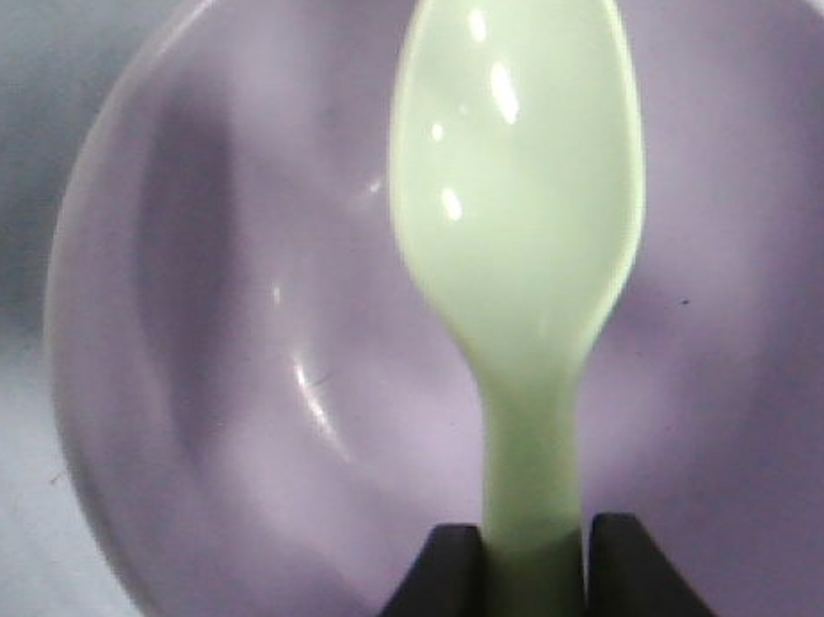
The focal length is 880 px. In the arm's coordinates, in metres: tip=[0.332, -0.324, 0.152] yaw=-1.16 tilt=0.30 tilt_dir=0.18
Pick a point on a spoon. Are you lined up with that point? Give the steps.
Spoon: pixel (517, 155)
Where the gripper would land: (532, 574)
Gap right in the picture ≈ -0.003 m
Gap up in the picture ≈ 0.057 m
Picture right, in the arm's axes = (cos(yaw), sin(yaw)) = (cos(-1.16), sin(-1.16)) = (0.399, -0.917)
Picture up, in the arm's axes = (-sin(yaw), cos(yaw)) = (0.917, 0.399)
Move = gap right * picture right + gap up * picture up = -0.003 * (0.399, -0.917) + 0.057 * (0.917, 0.399) = (0.051, 0.025) m
New position = tip + move = (0.332, -0.324) + (0.051, 0.025) = (0.383, -0.299) m
Distance to move = sqrt(0.051^2 + 0.025^2) = 0.057 m
Lined up (within 0.02 m)? 0.057 >= 0.02, so no
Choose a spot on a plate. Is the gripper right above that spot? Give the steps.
Plate: pixel (64, 616)
Where the gripper would land: (532, 574)
Gap right in the picture ≈ -0.083 m
Gap up in the picture ≈ -0.025 m
Picture right, in the arm's axes = (cos(yaw), sin(yaw)) = (cos(-1.16), sin(-1.16)) = (0.399, -0.917)
Picture up, in the arm's axes = (-sin(yaw), cos(yaw)) = (0.917, 0.399)
Move = gap right * picture right + gap up * picture up = -0.083 * (0.399, -0.917) + (-0.025) * (0.917, 0.399) = (-0.056, 0.066) m
New position = tip + move = (0.332, -0.324) + (-0.056, 0.066) = (0.276, -0.258) m
Distance to move = sqrt((-0.056)^2 + 0.066^2) = 0.087 m
Lined up (within 0.02 m)? 0.087 >= 0.02, so no
